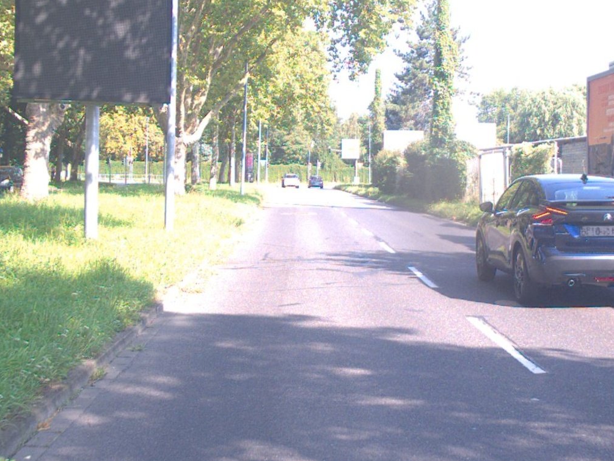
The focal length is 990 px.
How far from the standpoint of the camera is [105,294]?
31.0 ft

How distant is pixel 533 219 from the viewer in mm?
10963

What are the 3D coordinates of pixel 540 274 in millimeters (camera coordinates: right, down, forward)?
(2634, 474, 11071)

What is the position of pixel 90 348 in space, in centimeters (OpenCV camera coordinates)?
(-169, 88, 784)

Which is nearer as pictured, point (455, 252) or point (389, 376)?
point (389, 376)

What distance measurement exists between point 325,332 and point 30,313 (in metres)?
2.88

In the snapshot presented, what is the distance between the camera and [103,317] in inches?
335

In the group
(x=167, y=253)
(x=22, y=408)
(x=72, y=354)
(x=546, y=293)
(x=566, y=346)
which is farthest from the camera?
(x=167, y=253)

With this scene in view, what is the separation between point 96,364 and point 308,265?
29.0ft

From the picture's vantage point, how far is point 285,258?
17571mm

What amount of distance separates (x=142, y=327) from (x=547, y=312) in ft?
14.3

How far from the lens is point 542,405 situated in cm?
649

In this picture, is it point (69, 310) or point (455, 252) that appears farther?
point (455, 252)

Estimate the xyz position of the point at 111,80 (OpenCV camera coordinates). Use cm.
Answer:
(-317, -232, 1595)

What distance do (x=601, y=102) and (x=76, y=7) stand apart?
39.2 feet

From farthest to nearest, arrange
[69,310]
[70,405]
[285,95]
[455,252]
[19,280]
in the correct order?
[285,95] → [455,252] → [19,280] → [69,310] → [70,405]

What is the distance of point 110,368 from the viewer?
758 cm

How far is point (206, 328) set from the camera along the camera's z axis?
386 inches

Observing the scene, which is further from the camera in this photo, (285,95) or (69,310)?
(285,95)

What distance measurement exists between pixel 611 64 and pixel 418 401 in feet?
53.6

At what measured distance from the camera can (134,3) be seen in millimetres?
15911

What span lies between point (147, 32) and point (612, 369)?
34.6 feet

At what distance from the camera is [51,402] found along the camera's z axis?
20.5ft
